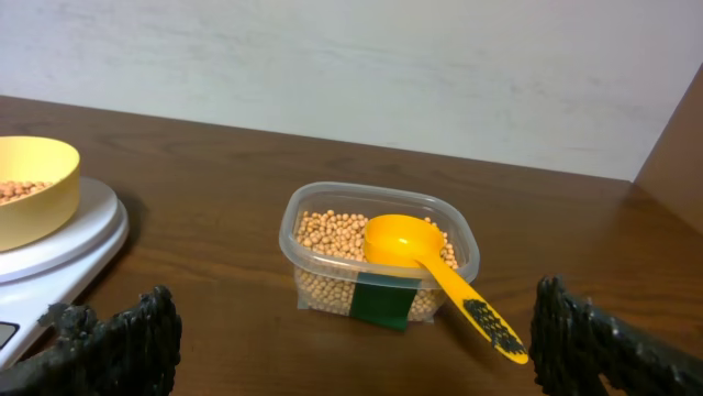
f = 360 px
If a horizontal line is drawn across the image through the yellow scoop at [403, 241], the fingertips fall below it.
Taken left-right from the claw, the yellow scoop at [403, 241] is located 43 mm to the right.
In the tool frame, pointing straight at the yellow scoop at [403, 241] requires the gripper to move down.
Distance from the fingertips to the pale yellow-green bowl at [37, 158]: 359 mm.
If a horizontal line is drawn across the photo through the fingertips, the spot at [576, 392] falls below it.
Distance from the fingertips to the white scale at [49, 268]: 287 mm.
